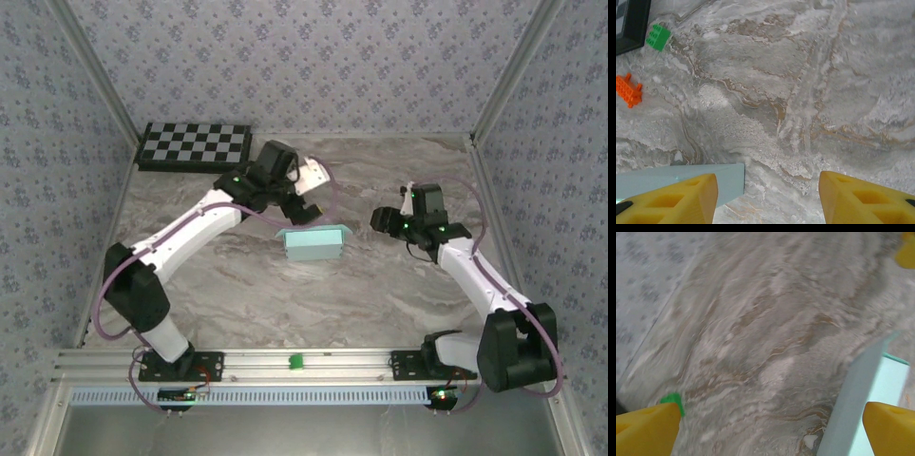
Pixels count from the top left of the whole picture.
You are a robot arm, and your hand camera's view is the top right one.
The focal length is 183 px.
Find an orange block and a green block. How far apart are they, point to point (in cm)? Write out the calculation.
Orange block: at (628, 90), depth ~ 38.8 cm
Green block: at (658, 37), depth ~ 37.3 cm
Gap across the image ~ 13.0 cm
Depth gap = 38.8 - 37.3 = 1.5 cm
Distance = sqrt(gap across the image**2 + depth gap**2) = sqrt(13.0**2 + 1.5**2) = 13.1 cm
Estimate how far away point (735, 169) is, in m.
0.230
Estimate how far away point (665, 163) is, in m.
0.323
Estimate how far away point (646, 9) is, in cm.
43.9
